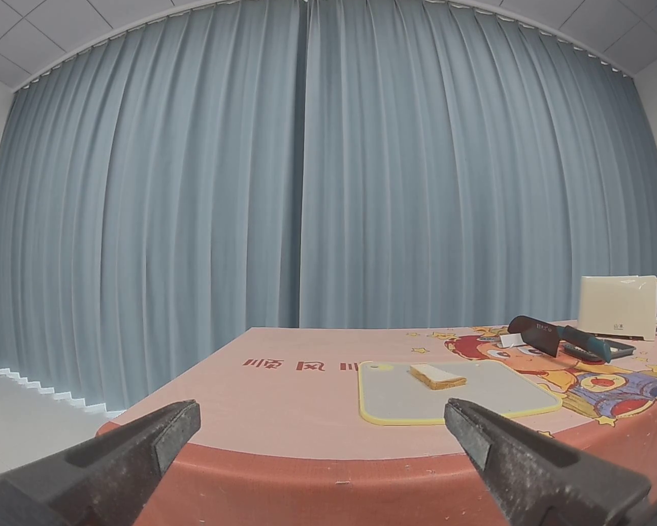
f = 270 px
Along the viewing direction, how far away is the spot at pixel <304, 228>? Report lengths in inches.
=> 48.6 inches.
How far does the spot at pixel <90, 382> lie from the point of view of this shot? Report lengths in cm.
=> 127.1 centimetres.
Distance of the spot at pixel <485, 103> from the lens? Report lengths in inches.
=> 52.0 inches.
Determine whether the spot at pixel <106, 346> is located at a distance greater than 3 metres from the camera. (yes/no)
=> No.
